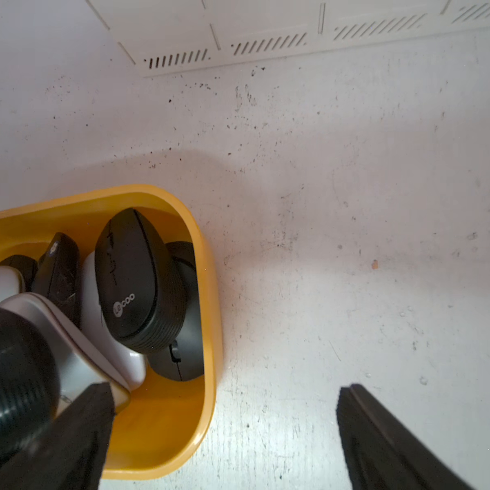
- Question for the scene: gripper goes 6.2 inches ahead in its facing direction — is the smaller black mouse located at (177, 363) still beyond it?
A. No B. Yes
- A.
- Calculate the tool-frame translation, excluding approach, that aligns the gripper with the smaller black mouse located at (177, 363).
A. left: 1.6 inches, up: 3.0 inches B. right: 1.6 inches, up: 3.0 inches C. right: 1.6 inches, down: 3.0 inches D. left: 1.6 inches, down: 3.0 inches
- D.
